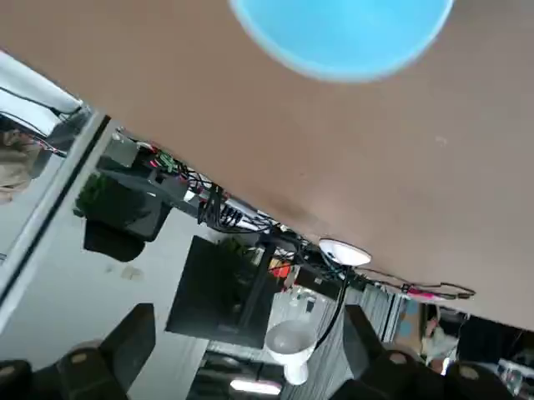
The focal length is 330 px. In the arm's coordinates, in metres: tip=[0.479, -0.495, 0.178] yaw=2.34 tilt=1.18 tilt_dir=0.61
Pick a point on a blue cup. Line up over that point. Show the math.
Blue cup: pixel (359, 41)
Spot straight below the gripper: (347, 65)
Error right in the picture: about 0.001 m
Error up in the picture: about 0.007 m
Picture right, in the arm's axes = (cos(yaw), sin(yaw)) = (cos(2.34), sin(2.34)) = (-0.696, 0.718)
Picture up, in the arm's axes = (-sin(yaw), cos(yaw)) = (-0.718, -0.696)
Move = error right * picture right + error up * picture up = 0.001 * (-0.696, 0.718) + 0.007 * (-0.718, -0.696) = (-0.006, -0.004) m
Goal = tip + move = (0.479, -0.495) + (-0.006, -0.004) = (0.473, -0.499) m
Length of the move = sqrt((-0.006)^2 + (-0.004)^2) = 0.007 m
Already lined up (within 0.02 m)? 0.007 < 0.02, so yes
